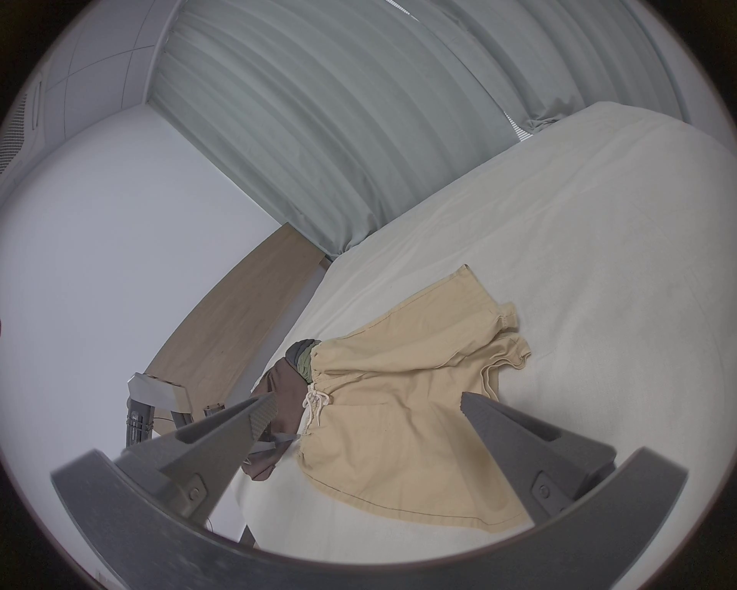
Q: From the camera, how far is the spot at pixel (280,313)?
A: The spot at pixel (280,313) sits about 113.4 centimeters away.
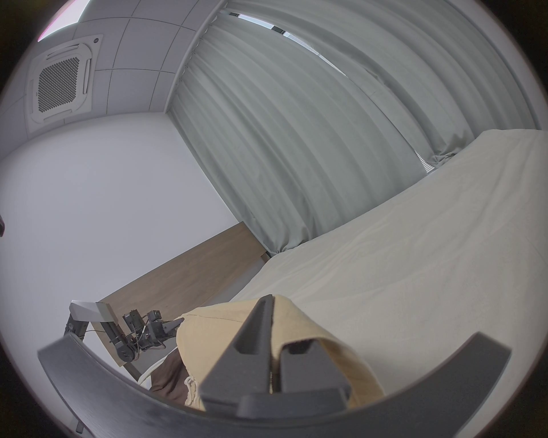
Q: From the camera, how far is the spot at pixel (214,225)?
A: The spot at pixel (214,225) sits about 136.2 centimeters away.
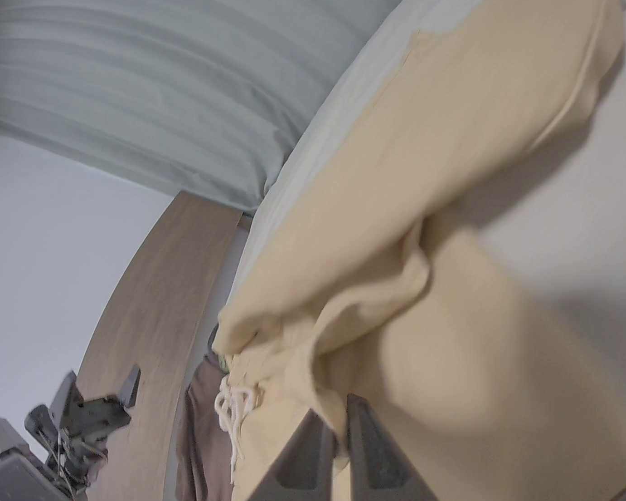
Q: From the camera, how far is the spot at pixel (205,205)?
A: The spot at pixel (205,205) sits about 127.6 centimeters away.
